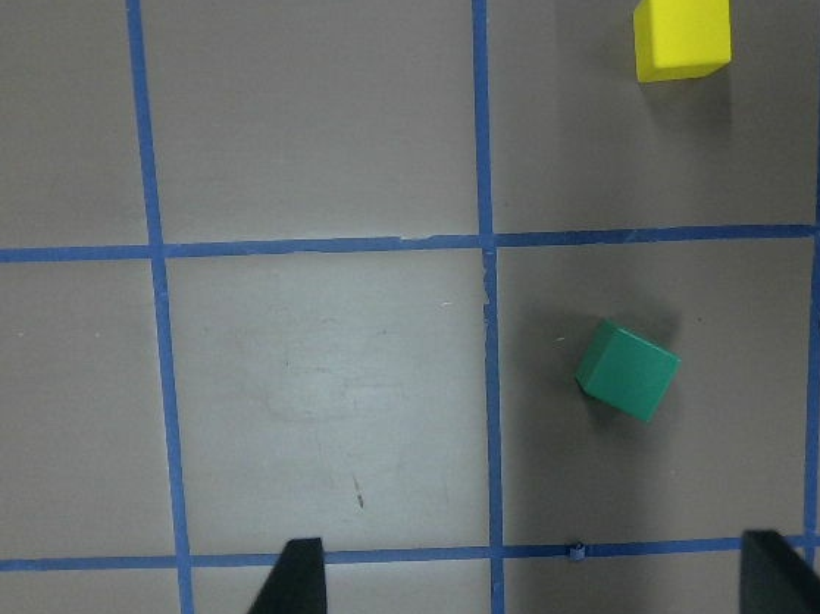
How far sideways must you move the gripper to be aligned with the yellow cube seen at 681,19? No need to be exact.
Right by 11 centimeters.
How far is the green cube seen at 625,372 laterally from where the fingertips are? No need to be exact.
Right by 9 centimeters.
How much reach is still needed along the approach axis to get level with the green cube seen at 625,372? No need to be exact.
29 centimeters.
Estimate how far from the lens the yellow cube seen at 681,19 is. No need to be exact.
43 centimeters.
